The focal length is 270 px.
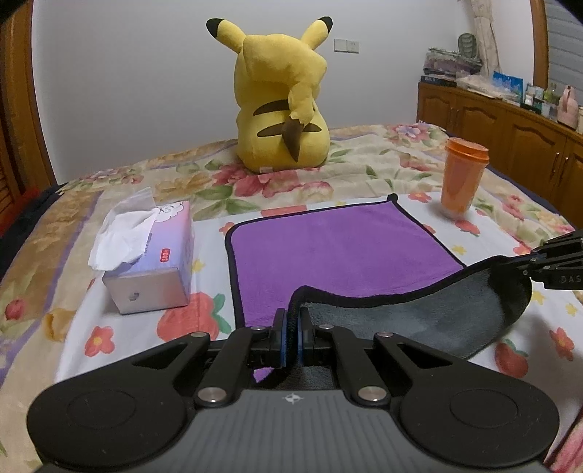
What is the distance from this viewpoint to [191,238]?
1.157 feet

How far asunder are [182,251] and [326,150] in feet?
1.622

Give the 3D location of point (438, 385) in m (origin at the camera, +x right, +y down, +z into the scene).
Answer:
(0.038, 0.035, 0.058)

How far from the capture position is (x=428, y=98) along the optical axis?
151.9 cm

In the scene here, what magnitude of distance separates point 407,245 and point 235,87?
1.869 feet

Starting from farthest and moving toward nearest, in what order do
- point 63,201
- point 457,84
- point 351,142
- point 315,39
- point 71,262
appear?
point 457,84
point 351,142
point 315,39
point 63,201
point 71,262

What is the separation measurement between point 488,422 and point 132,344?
292 millimetres

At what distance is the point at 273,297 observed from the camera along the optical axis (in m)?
0.285

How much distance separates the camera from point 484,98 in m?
1.064

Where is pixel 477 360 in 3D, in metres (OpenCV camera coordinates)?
(0.179, 0.106, 0.203)

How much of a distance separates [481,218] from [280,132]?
463 millimetres

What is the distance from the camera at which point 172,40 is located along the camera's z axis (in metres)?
1.039

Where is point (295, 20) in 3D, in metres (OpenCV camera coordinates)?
(0.010, -1.355, 1.156)

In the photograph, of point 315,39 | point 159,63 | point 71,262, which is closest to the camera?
point 71,262

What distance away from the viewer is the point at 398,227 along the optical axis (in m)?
0.393

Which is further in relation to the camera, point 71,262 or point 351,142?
point 351,142

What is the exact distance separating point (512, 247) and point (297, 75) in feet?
1.783

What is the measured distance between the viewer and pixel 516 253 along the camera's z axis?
0.340 metres

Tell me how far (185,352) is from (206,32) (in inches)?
65.27

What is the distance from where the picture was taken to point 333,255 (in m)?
0.341

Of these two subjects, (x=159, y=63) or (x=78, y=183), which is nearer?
(x=78, y=183)

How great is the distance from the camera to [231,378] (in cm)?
6.6

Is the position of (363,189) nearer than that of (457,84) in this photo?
Yes
